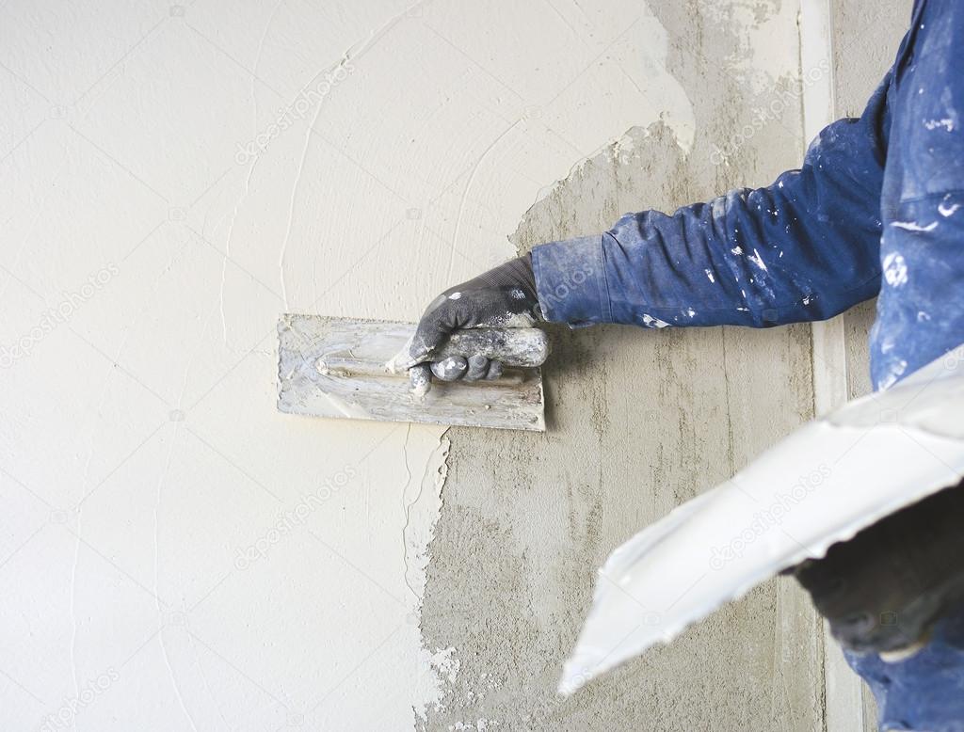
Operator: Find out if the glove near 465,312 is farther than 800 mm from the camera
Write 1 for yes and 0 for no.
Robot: 1
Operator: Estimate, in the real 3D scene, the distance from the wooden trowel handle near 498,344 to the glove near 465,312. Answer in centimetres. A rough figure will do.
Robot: Just about 5 cm.
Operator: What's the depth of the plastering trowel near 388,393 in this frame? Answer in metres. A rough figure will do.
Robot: Approximately 1.41 m.
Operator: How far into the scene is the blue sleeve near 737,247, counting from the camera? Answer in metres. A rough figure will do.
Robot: Roughly 1.33 m.
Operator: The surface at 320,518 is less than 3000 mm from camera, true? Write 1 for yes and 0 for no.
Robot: 1
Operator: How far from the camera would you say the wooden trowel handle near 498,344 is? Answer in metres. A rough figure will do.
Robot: About 1.38 m from the camera.
